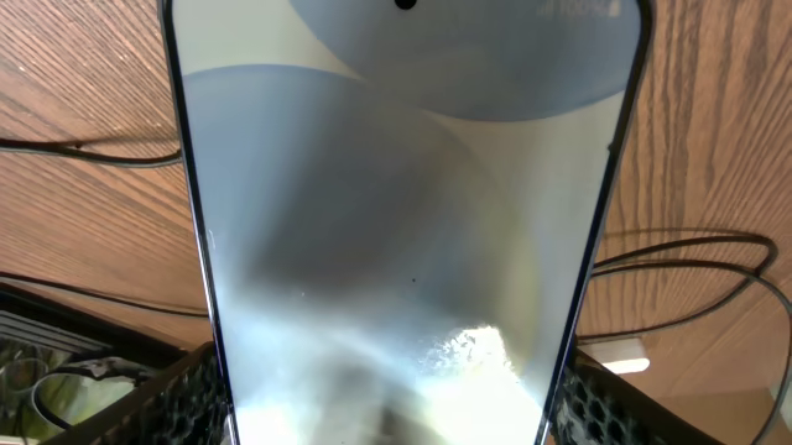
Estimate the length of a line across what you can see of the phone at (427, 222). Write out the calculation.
Real span ~ 7.6 cm
Endpoints: (197, 222), (603, 222)
Span in the image = 603 - 197 = 406 px
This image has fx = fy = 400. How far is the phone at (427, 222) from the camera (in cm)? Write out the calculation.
Distance from the camera = focal length * real span / span in the image = 400 * 7.6 / 406 = 7.5 cm
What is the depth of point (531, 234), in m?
0.07
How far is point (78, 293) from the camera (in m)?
0.32
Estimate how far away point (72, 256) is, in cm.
27.5
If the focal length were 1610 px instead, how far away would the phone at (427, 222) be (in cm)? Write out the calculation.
Distance from the camera = focal length * real span / span in the image = 1610 * 7.6 / 406 = 30.1 cm
